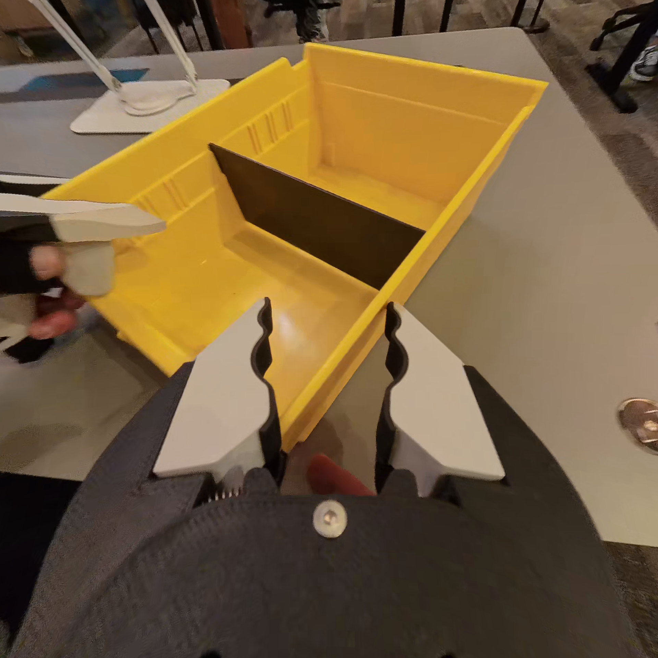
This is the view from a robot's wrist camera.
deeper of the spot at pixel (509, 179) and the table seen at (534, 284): the spot at pixel (509, 179)
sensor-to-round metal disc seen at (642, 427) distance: 17.3 centimeters
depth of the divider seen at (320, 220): 20.9 centimeters
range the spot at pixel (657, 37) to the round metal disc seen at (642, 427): 282.6 centimeters
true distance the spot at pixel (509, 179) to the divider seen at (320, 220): 23.0 centimeters
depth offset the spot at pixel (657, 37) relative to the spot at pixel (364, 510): 154.6 centimeters
